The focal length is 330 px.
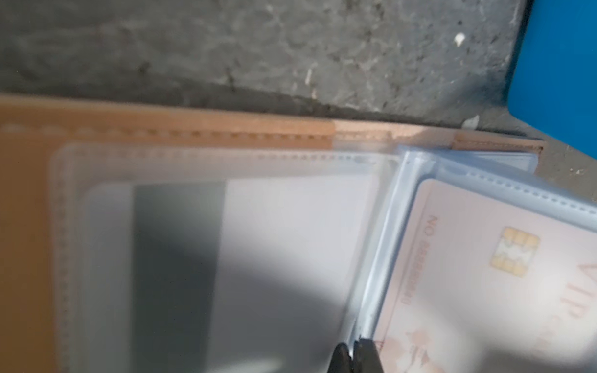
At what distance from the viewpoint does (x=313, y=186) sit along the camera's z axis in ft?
0.233

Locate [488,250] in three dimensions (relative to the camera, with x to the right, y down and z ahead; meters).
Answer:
(0.048, 0.015, 0.076)

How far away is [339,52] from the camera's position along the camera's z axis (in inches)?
2.55

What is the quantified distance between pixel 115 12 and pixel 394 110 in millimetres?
56

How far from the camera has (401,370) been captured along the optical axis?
0.094 metres

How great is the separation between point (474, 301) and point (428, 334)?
0.016 meters

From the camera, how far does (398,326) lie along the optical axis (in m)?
0.090

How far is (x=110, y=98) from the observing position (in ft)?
0.172

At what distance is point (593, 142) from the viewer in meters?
0.070

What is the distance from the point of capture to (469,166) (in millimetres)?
75

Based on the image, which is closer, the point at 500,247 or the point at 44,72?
the point at 44,72

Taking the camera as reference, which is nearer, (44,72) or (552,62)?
(44,72)

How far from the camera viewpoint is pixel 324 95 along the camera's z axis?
0.067 m

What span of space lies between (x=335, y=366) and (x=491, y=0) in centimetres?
9.8

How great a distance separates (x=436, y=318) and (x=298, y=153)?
0.058 m

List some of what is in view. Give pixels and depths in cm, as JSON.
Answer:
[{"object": "pink chip card", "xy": [521, 295], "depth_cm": 7.4}]

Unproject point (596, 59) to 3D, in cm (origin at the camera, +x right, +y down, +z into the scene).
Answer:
(7.1, -2.8, 6.7)

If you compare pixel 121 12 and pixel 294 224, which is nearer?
pixel 121 12
